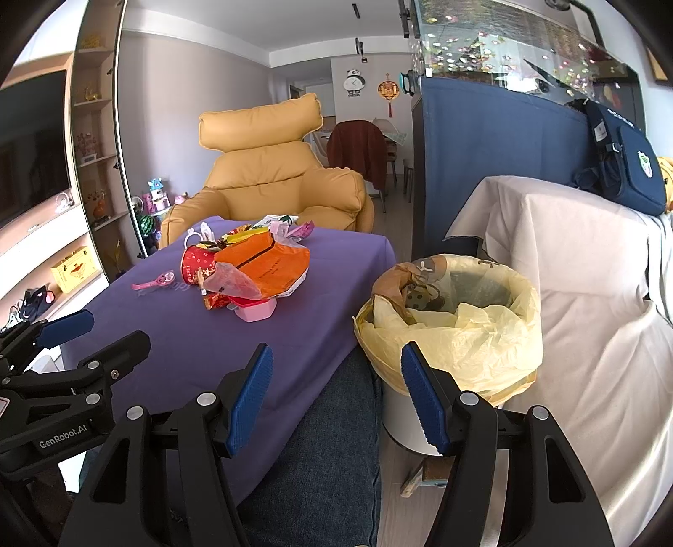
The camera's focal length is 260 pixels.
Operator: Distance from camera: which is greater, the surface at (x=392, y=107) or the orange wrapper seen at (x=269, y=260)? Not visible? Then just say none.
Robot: the surface at (x=392, y=107)
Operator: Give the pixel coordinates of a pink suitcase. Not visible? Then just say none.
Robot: none
